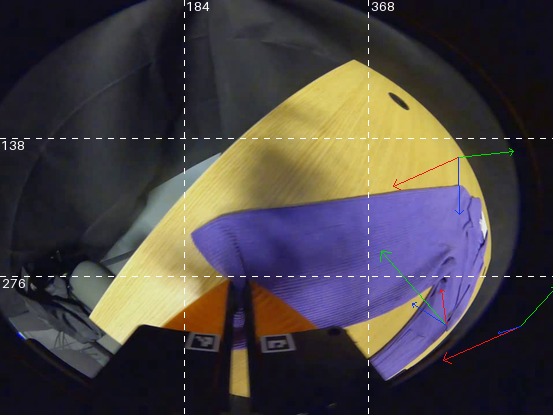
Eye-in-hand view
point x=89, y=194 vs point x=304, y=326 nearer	point x=304, y=326
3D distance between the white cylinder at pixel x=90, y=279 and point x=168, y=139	23.7 inches
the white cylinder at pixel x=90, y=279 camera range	9.8 inches
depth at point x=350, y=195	6.4 inches
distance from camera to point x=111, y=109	9.6 inches
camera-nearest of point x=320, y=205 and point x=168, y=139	point x=320, y=205
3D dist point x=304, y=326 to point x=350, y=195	5.1 inches
